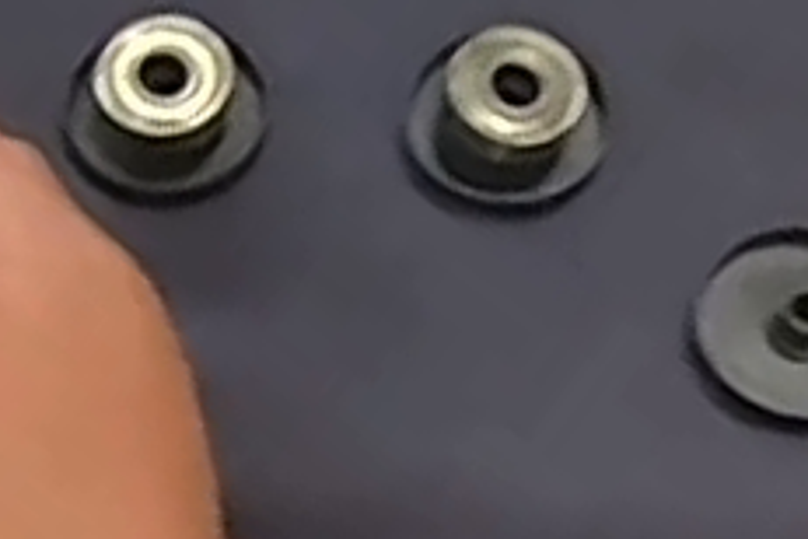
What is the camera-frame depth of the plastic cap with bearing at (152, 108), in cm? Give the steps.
Edges: (66, 108), (265, 108)
Physical size across the line of sight ≈ 3.2 cm
Apparent size = 265 - 66 = 199 px
Focal length ≈ 2000 px
Distance from the camera = focal length × physical size / apparent size = 2000 × 3.2 / 199 = 32.2 cm
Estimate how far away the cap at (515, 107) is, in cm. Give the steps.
Edges: (406, 118), (603, 118)
Physical size across the line of sight ≈ 3.2 cm
Apparent size = 603 - 406 = 197 px
Distance from the camera = focal length × physical size / apparent size = 2000 × 3.2 / 197 = 32.5 cm
